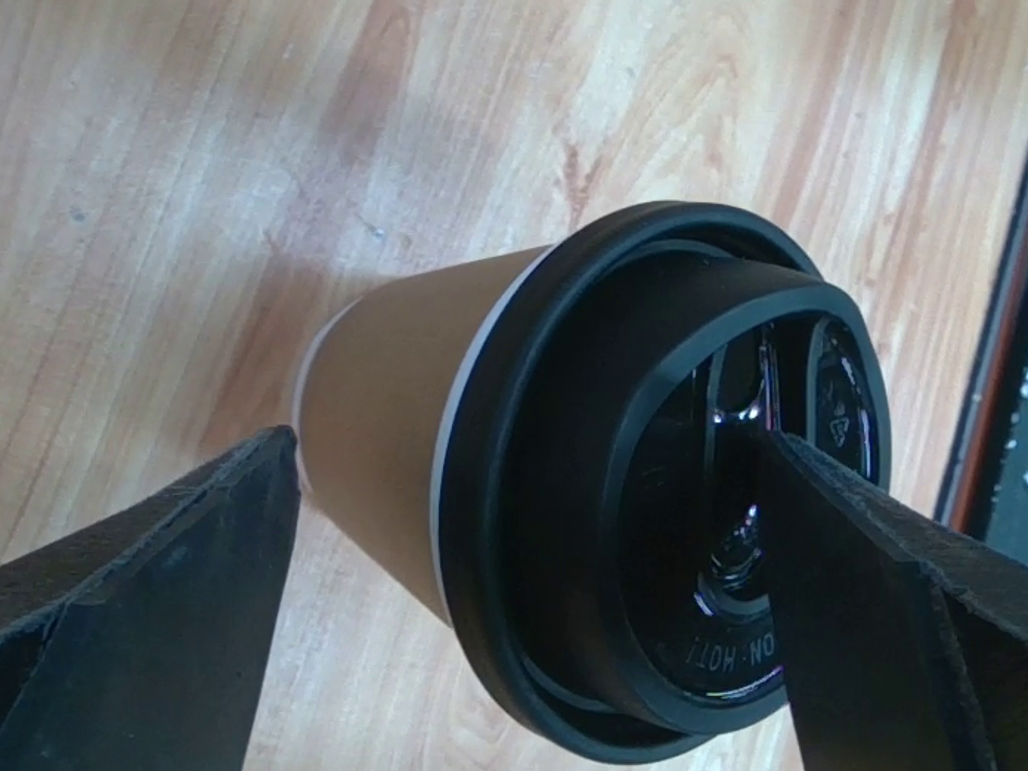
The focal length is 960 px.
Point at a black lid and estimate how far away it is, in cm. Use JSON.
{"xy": [675, 341], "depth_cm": 12.6}
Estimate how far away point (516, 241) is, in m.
0.248
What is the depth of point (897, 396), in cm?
34.6
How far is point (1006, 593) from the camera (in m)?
0.085
